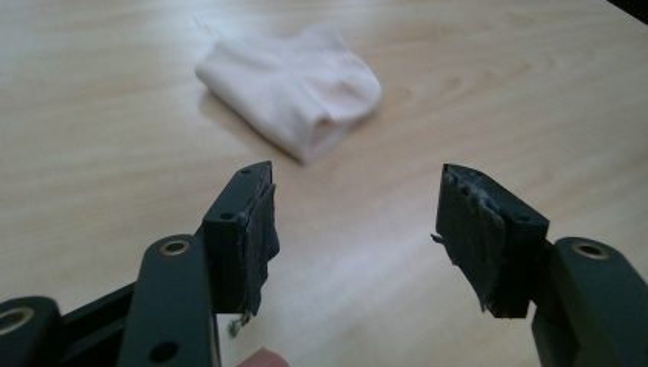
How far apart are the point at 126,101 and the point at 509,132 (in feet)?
0.78

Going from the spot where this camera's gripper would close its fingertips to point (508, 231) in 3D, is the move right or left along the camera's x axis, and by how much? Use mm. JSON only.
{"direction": "right", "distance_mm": 29}

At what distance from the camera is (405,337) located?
0.437 feet

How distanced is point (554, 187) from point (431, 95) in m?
0.10

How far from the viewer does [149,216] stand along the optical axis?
0.14m

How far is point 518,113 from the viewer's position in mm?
238

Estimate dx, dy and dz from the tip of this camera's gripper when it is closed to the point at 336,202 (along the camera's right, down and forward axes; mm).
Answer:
(-3, 2, 51)

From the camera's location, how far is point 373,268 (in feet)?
0.49

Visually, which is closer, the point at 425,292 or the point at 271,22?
the point at 425,292

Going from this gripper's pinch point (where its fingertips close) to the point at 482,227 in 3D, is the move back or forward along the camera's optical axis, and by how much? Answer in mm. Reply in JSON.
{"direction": "back", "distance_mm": 35}

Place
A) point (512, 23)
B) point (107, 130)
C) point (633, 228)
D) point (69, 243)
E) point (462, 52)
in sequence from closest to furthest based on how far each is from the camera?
point (69, 243) → point (107, 130) → point (633, 228) → point (462, 52) → point (512, 23)

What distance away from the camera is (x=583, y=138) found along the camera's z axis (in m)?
0.23

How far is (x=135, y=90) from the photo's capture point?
0.602 feet

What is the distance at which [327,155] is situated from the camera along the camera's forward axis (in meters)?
0.18

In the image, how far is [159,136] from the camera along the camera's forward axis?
0.17 metres

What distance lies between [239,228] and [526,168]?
0.20 metres

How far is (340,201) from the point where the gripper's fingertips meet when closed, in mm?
52

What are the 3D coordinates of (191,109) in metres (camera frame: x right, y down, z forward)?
(-0.073, -0.041, 0.183)

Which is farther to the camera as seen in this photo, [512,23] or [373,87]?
[512,23]

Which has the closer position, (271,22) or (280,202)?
(280,202)

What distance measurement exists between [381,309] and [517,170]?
0.13 m

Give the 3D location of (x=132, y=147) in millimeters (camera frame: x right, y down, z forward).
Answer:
(-94, -18, 162)

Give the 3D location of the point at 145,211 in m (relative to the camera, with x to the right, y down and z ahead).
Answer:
(-0.078, 0.012, 0.144)

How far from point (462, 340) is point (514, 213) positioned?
89 mm

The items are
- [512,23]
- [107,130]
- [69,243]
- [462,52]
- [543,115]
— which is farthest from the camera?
[512,23]

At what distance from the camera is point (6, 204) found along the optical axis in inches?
5.31

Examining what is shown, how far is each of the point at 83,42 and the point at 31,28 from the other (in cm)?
3.1
